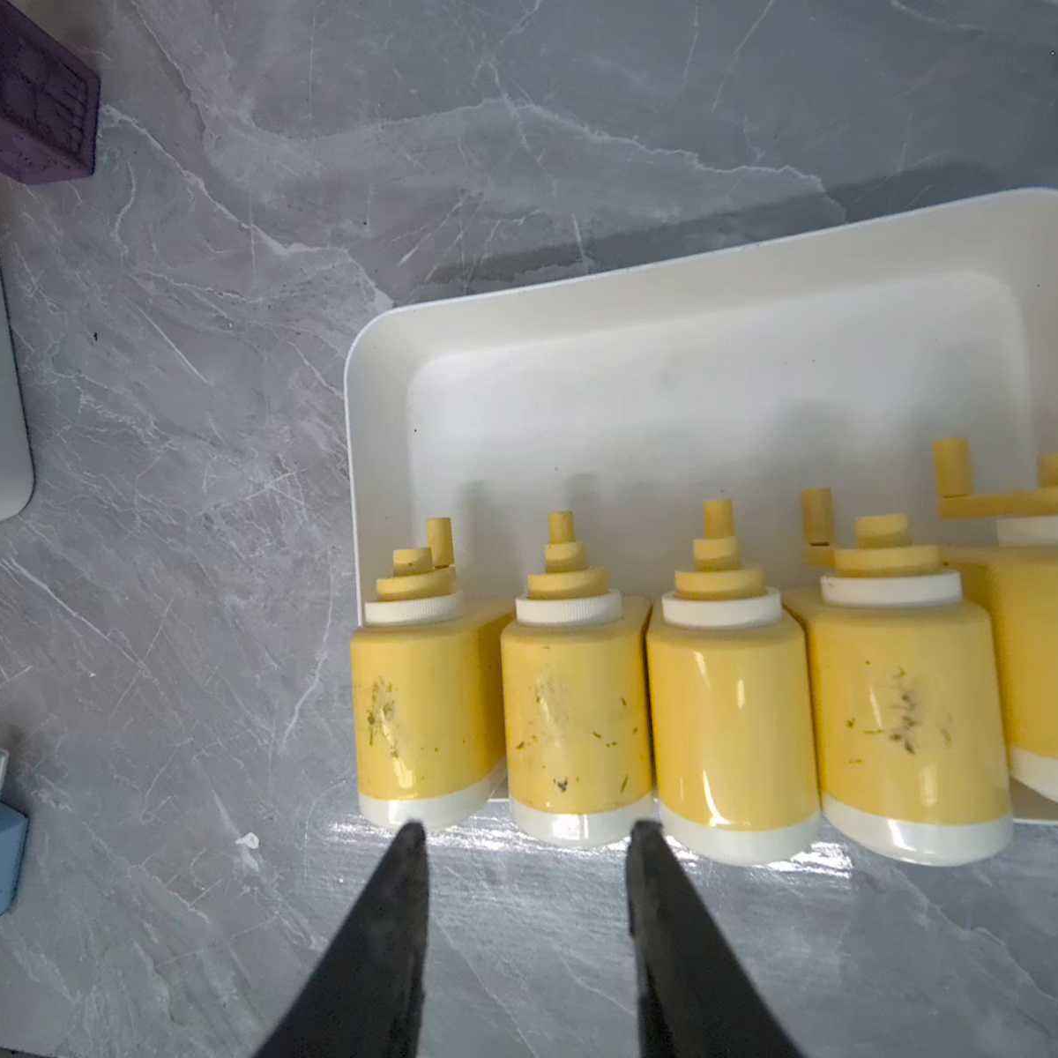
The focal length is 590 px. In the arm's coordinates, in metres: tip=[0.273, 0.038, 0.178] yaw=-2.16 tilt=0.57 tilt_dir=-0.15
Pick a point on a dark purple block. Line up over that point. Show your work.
Dark purple block: pixel (3, 93)
Spot straight below the gripper: (605, 713)
Error right in the picture ≈ -0.313 m
Error up in the picture ≈ 0.258 m
Picture right, in the arm's axes = (cos(yaw), sin(yaw)) = (cos(-2.16), sin(-2.16)) = (-0.556, -0.831)
Picture up, in the arm's axes = (-sin(yaw), cos(yaw)) = (0.831, -0.556)
Move = error right × picture right + error up × picture up = -0.313 × (-0.556, -0.831) + 0.258 × (0.831, -0.556) = (0.388, 0.117) m
Goal = tip + move = (0.273, 0.038) + (0.388, 0.117) = (0.661, 0.155) m
Length of the move = √(0.388² + 0.117²) = 0.405 m
Lined up to begin with (within 0.02 m)? 0.405 ≥ 0.02, so no
